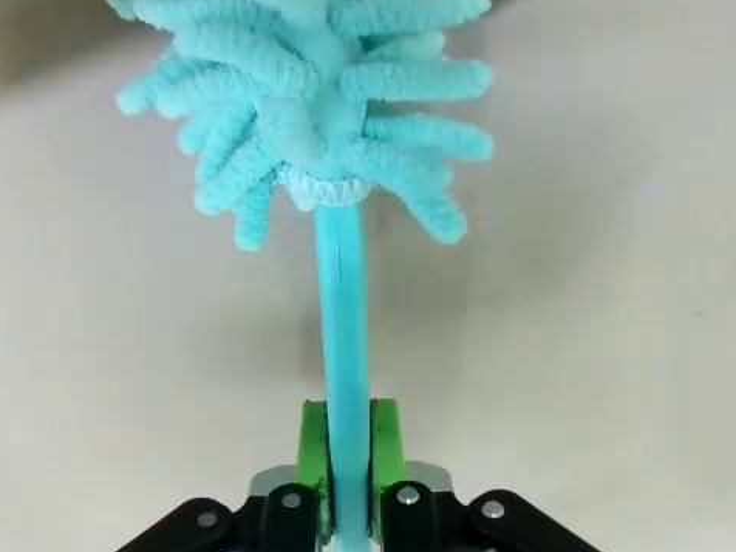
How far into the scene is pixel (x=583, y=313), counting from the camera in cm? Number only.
19.5
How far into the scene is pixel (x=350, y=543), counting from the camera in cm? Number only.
12.6
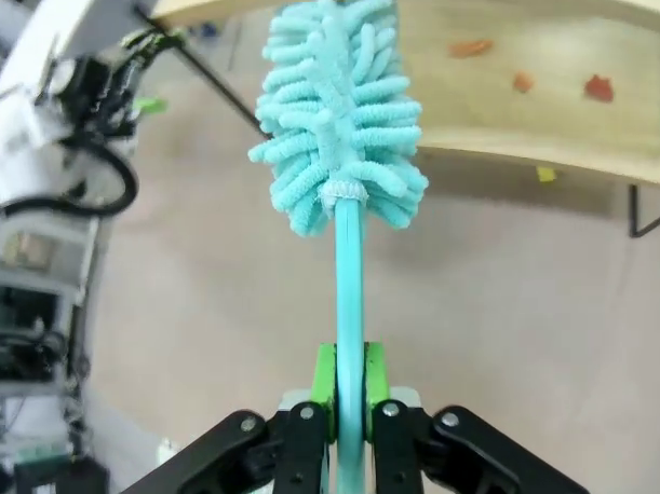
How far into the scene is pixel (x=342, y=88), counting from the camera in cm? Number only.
13.5
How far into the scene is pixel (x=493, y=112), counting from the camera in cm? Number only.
29.7
